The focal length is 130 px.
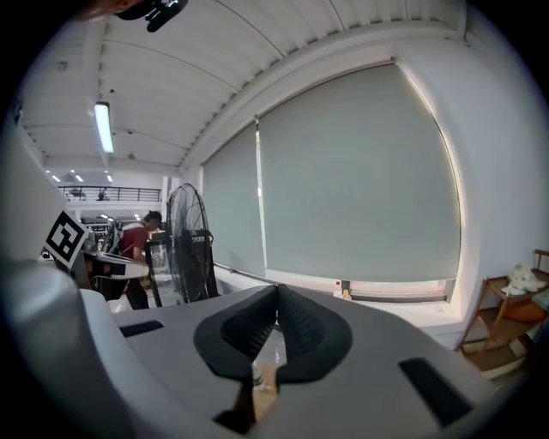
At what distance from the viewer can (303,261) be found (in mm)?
1281

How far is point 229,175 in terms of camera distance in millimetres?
2080

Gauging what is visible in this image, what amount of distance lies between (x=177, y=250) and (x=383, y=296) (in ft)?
5.667

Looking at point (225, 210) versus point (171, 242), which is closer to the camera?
point (171, 242)

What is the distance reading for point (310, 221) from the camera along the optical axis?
122.9 centimetres

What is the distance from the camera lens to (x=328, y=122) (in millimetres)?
1077

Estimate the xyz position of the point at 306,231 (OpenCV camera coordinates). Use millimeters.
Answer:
(300, 113, 1256)

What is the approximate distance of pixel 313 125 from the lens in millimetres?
1179

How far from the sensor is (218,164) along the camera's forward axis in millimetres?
2351

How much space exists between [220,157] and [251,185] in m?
1.188

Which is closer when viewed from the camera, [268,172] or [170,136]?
[268,172]

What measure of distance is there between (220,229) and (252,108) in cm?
203.9

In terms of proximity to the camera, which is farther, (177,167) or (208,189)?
(177,167)

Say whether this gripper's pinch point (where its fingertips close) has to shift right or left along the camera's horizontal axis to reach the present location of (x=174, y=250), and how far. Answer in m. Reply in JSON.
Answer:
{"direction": "left", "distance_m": 0.731}

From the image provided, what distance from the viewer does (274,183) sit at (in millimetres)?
1496

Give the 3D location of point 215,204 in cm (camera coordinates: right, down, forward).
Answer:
(-115.9, -29.1, 237.4)

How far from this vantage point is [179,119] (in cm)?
166.4

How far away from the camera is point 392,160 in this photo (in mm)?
779

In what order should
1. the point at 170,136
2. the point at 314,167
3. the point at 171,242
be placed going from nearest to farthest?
the point at 171,242 → the point at 314,167 → the point at 170,136

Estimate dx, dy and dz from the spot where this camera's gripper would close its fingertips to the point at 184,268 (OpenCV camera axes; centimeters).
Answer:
(-64.0, 29.4, 67.0)

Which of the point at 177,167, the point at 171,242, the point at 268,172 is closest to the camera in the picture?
the point at 171,242

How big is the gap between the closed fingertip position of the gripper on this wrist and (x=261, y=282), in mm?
1834

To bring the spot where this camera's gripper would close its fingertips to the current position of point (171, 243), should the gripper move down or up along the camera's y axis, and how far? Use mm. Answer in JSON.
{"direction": "down", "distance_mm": 127}

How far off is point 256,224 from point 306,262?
810 mm

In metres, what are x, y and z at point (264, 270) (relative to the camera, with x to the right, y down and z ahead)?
(-0.148, 0.661, 1.626)

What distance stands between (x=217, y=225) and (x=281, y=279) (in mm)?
1566

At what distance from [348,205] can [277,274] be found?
1095 millimetres
